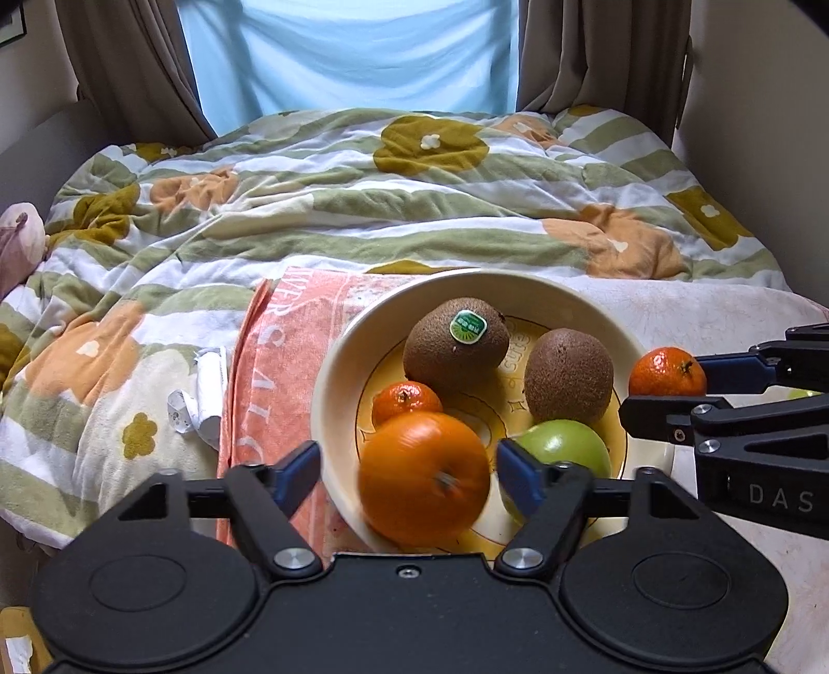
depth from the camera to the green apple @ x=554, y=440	0.158 m
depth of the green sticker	0.209 m
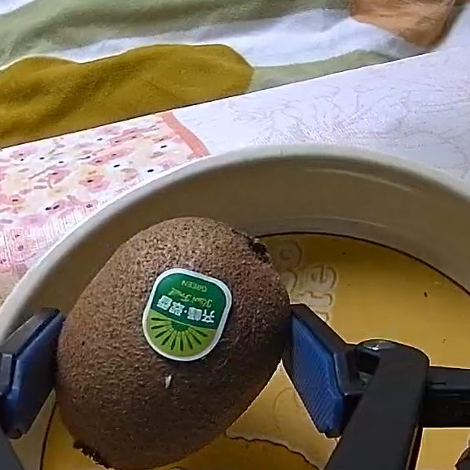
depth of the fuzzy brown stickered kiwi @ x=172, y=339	0.122 m
